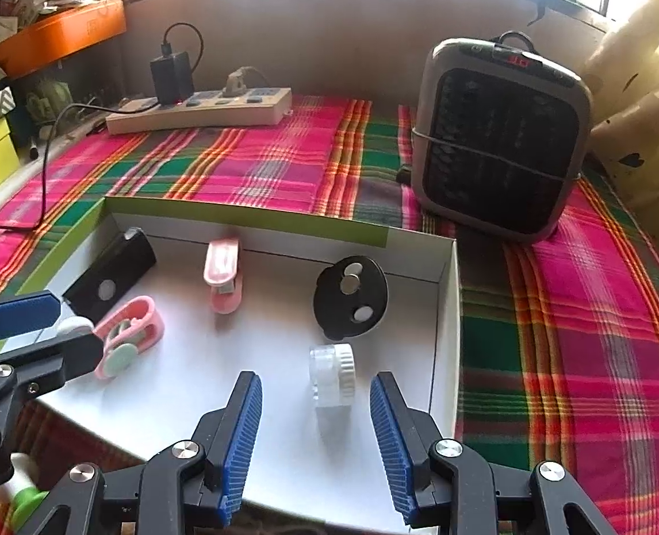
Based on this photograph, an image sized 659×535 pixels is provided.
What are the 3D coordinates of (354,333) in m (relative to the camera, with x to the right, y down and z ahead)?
(0.012, 0.031, 0.168)

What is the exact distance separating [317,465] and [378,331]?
77mm

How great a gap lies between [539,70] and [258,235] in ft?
0.666

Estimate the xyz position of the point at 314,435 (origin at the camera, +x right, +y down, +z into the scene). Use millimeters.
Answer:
(-6, 74, 143)

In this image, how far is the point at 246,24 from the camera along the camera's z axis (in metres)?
0.447

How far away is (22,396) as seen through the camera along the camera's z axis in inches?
3.06

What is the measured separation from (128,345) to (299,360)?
8.9cm

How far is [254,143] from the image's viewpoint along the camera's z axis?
0.344m

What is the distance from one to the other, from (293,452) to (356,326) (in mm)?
66

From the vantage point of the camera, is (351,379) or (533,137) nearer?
(351,379)

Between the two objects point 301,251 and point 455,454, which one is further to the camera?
point 301,251

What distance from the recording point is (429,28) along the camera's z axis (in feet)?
1.301

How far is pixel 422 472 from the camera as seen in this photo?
0.220ft

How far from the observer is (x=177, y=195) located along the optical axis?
275 mm

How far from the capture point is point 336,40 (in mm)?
441

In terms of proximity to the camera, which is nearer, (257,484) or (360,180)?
(257,484)

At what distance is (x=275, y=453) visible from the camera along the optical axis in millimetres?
136

